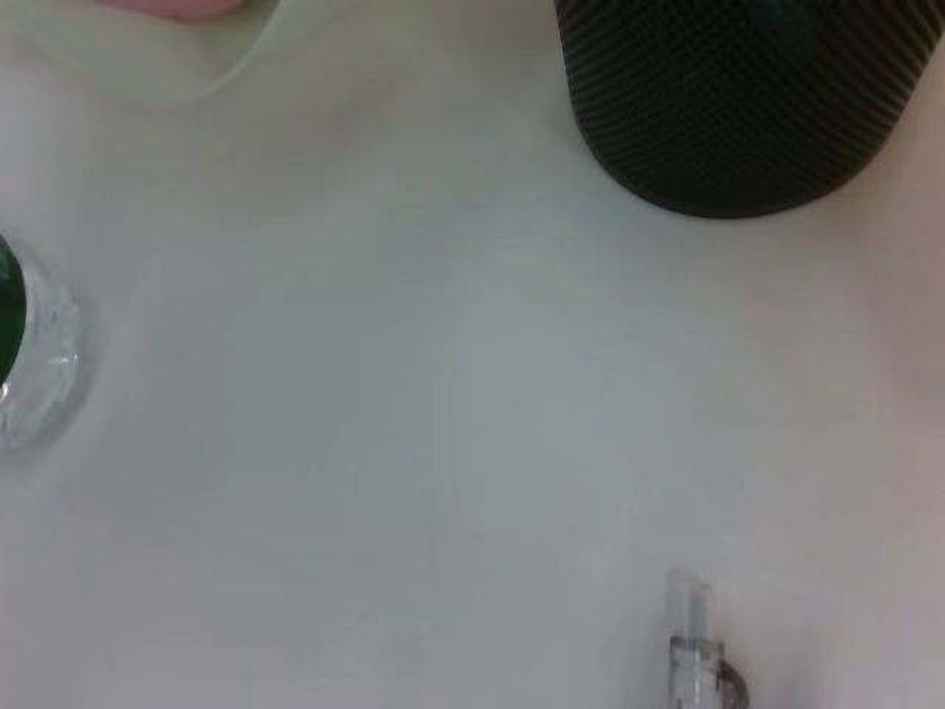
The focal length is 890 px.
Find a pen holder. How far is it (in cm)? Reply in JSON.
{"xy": [739, 104], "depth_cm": 16.7}
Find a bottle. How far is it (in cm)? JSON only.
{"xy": [22, 347], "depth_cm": 20.4}
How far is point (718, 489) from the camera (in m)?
0.20
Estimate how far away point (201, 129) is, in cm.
24.9
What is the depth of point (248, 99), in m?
0.25
